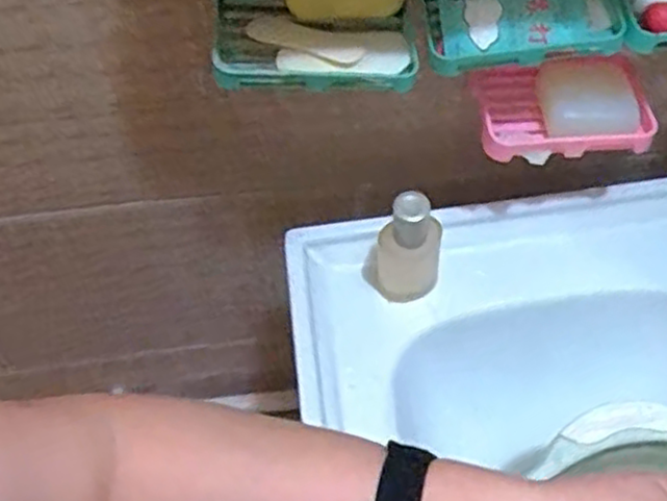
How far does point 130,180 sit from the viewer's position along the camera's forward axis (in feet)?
2.232

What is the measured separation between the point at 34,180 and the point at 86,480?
0.386 m

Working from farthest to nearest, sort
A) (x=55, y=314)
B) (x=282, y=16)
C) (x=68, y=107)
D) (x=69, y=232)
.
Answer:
(x=55, y=314) → (x=69, y=232) → (x=68, y=107) → (x=282, y=16)

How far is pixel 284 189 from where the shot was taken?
715 millimetres

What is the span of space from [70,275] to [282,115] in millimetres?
296

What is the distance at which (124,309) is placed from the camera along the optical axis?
2.789 feet

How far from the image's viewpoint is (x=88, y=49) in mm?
549

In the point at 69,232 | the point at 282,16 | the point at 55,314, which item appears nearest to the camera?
the point at 282,16

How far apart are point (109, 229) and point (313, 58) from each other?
1.141 feet

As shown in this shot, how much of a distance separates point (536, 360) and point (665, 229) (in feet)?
0.536

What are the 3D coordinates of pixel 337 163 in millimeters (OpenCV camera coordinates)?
(5, -82, 692)

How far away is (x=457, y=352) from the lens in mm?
625

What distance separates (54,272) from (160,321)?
0.452ft

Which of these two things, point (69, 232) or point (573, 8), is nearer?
point (573, 8)

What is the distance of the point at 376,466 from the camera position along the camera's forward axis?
14.50 inches

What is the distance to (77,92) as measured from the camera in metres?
0.587

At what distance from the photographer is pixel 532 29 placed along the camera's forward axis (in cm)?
44.8

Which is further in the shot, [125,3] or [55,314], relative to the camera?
[55,314]

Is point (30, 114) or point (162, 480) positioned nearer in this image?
point (162, 480)

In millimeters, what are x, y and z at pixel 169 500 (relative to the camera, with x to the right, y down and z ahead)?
(-68, 105, 352)

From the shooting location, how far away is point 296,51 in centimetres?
47.6

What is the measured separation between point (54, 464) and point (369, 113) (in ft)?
1.309

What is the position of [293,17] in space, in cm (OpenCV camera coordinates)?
(-2.7, -15.7, 49.6)
